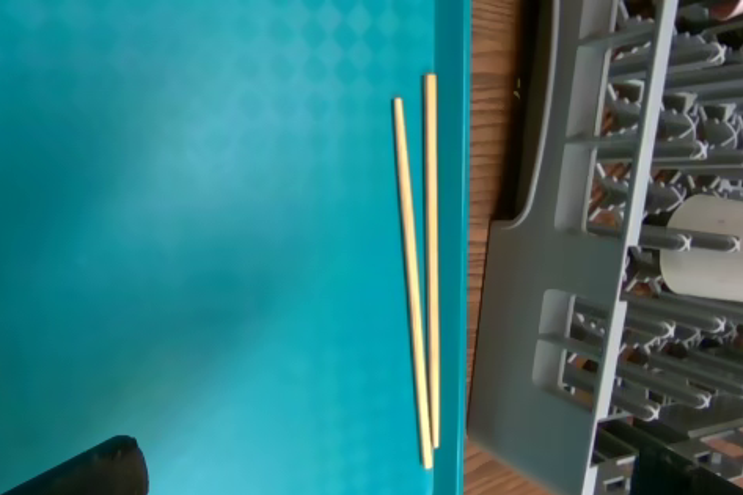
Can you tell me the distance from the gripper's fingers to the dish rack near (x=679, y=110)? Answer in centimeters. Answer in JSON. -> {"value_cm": 39.3}
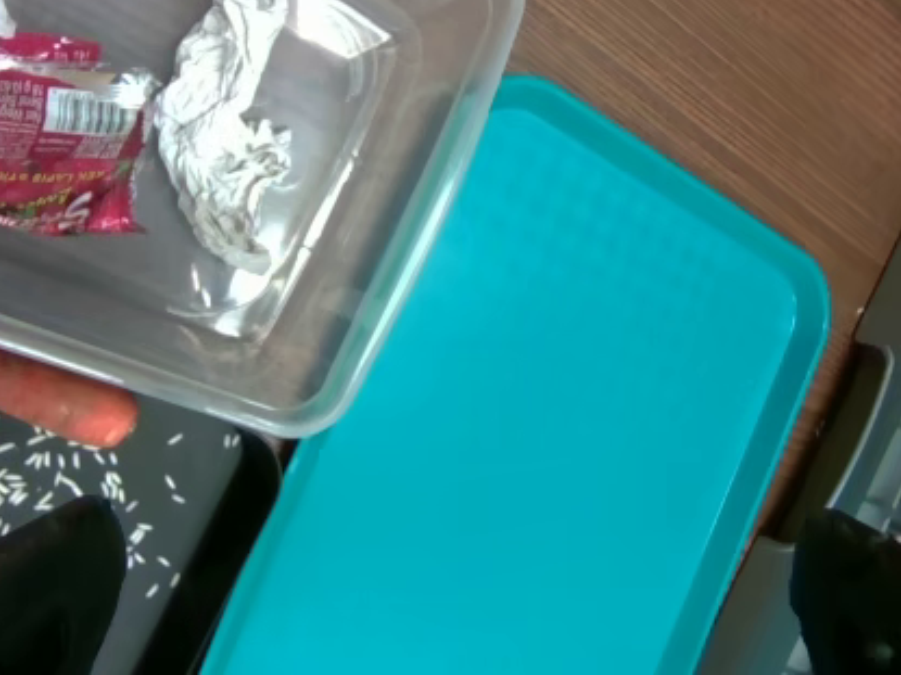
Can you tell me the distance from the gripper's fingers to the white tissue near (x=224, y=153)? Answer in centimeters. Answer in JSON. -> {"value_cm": 22.8}
